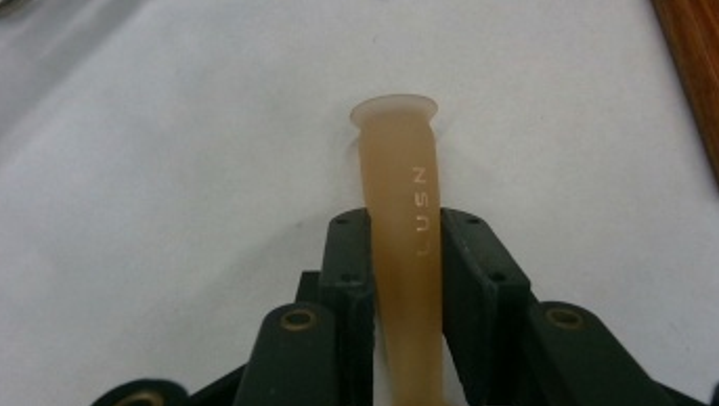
The translucent tan handle at column 399, row 153 is at a depth of 3.6 in.
The camera is separated from pixel column 678, row 256 by 4.4 in.
distance from the translucent tan handle at column 399, row 153 to pixel column 441, row 24 is roughly 2.2 in
Pixel column 309, row 155 and pixel column 365, row 178 are 1.2 in apart.
Judging by eye, pixel column 36, row 111 is 4.7 in from the camera.
The distance of pixel column 225, row 185 from pixel column 36, row 111 is about 2.1 in.
Of pixel column 365, row 178 and pixel column 441, row 24, the one in front from the camera's view is pixel column 365, row 178.
Along the camera's viewing axis, pixel column 483, row 337 is 2.8 in out.
